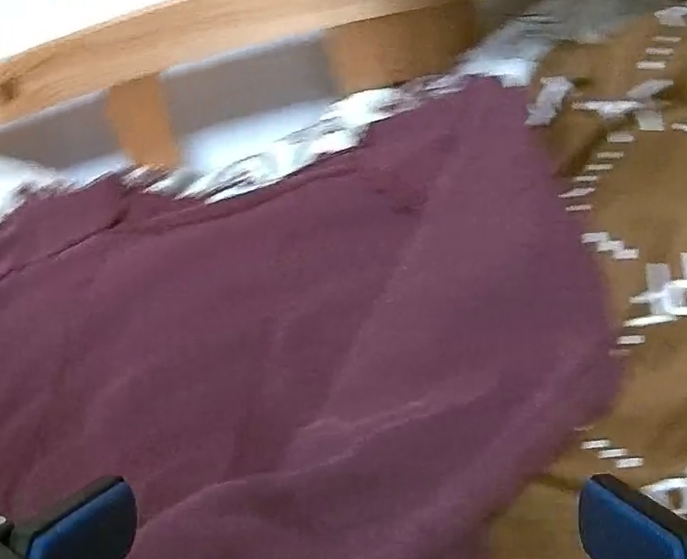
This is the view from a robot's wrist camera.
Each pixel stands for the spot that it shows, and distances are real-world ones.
A straight line from the spot at (x=193, y=193) to the spot at (x=486, y=231) would be 27.0 centimetres long.
The distance between the lens and the spot at (x=616, y=202) is 31.3 centimetres.
Straight-line distance, the spot at (x=428, y=170) to the spot at (x=644, y=213): 12.3 centimetres.
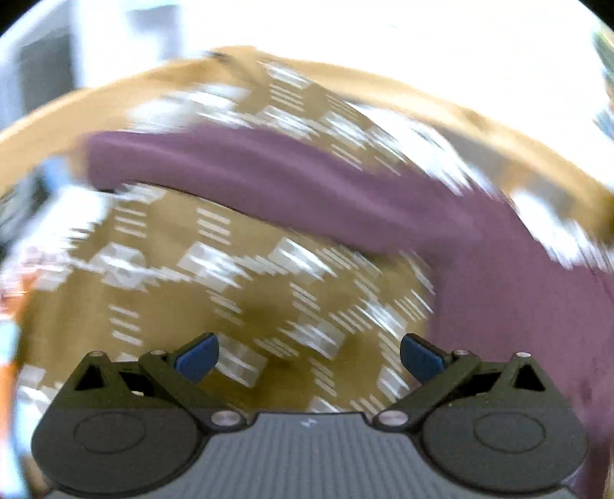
A straight line from the spot at (x=197, y=201) to the spot at (x=137, y=243) would be 6.1 centimetres long.
The distance between the lens and the spot at (x=422, y=121) is 39.5 centimetres.
Straight-line distance, the spot at (x=449, y=222) to the spot at (x=325, y=354): 20.9 centimetres.
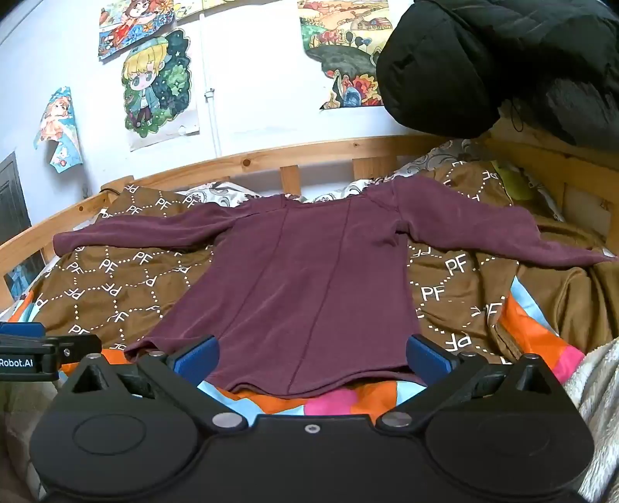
A straight line from the spot at (x=224, y=291) to the spot at (x=211, y=148) would be 52.2 centimetres long.
The distance between the lens and the spot at (x=211, y=148) is 76.4 centimetres.
Straight-line distance, the spot at (x=231, y=112) to the spot at (x=464, y=199): 64.9 centimetres.
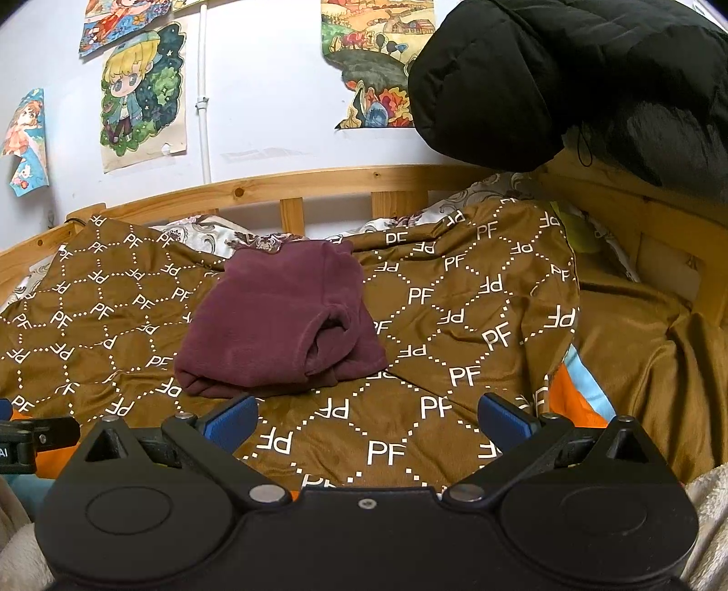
A straight line from the spot at (x=492, y=328) to the spot at (x=437, y=184) would be 42.7 centimetres long.
The distance between the lens and the spot at (x=126, y=334) is 40.2 centimetres.
Straight-line distance, the spot at (x=134, y=531) to the spot at (x=530, y=129): 52.6 centimetres.
